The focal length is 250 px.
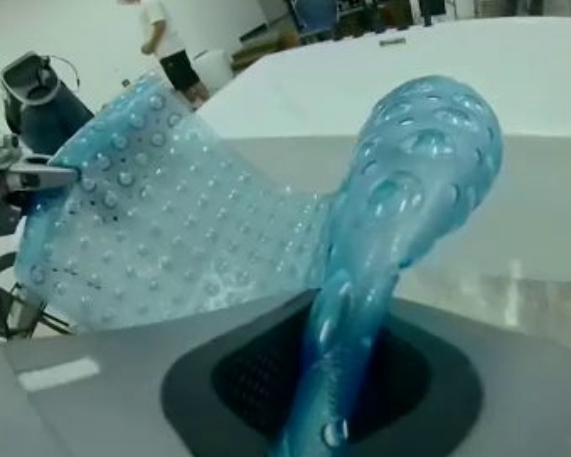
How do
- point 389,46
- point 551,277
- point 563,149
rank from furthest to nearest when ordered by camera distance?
point 389,46 > point 551,277 > point 563,149

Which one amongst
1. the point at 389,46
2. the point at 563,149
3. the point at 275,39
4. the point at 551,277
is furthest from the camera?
the point at 275,39

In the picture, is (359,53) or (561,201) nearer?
(561,201)

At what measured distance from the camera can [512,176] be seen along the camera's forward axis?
36.5 centimetres

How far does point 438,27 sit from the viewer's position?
640mm

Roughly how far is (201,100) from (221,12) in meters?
2.429

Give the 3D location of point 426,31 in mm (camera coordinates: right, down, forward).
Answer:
(520, -724, 668)

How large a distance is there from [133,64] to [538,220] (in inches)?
165.42

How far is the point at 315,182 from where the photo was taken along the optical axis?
27.39 inches

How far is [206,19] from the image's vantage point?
3.335 metres

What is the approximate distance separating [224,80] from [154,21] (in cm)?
164.8

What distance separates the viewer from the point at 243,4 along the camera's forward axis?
12.185 ft

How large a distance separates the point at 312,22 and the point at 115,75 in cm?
262.8

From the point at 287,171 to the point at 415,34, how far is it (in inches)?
29.05

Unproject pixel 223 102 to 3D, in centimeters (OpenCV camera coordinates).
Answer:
(-29.7, -55.1, 104.9)

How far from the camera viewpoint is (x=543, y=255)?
50.0 cm

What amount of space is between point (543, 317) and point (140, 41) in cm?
456.5

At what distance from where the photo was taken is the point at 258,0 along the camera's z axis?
3896mm

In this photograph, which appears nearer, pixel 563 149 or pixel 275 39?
pixel 563 149

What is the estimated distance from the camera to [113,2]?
225.4 centimetres

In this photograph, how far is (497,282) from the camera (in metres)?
0.661

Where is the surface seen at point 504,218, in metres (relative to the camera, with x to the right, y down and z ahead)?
(0.503, 0.003, 0.468)

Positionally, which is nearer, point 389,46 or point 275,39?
point 389,46
